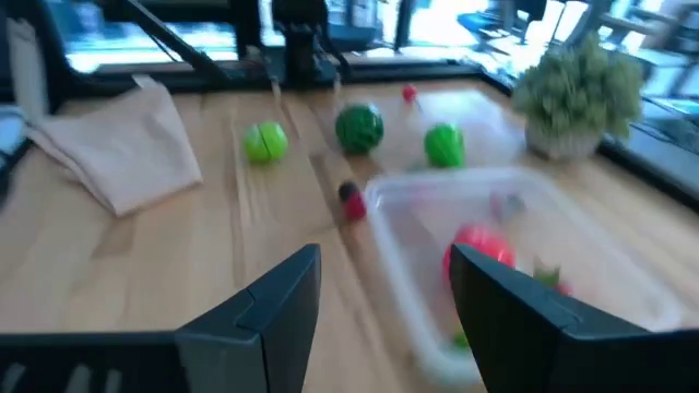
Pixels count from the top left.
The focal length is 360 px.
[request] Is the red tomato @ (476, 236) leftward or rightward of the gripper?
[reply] Right!
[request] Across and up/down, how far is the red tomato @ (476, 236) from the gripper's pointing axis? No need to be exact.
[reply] 0.09 m to the right and 0.08 m down.
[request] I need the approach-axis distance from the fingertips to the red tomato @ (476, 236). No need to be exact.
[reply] Approx. 0.17 m.
